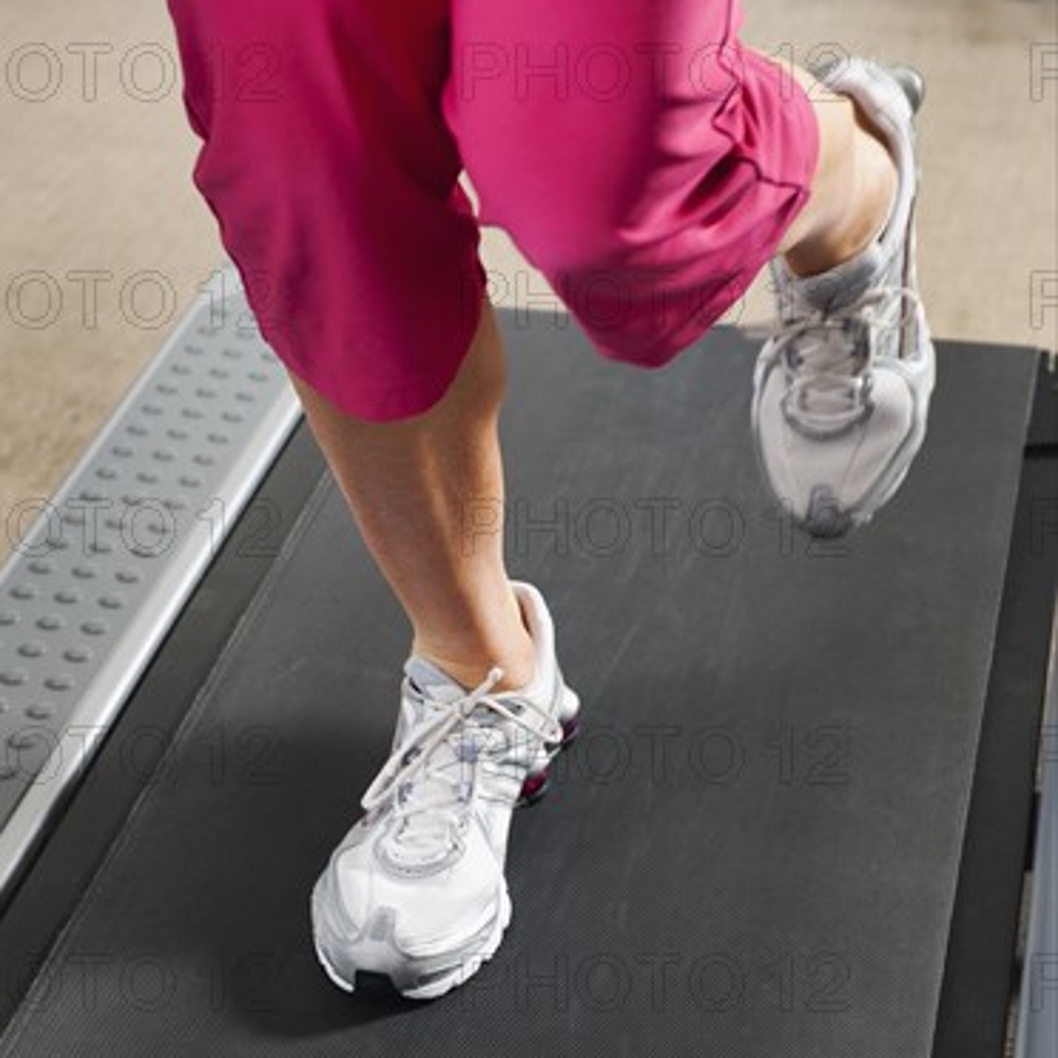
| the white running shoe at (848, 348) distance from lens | 1.72 m |
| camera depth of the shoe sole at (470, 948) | 1.66 m |
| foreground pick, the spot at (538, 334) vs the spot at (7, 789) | the spot at (7, 789) |
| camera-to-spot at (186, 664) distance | 1.91 m |
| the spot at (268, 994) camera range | 1.67 m |
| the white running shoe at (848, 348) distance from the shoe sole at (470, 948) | 0.38 m |
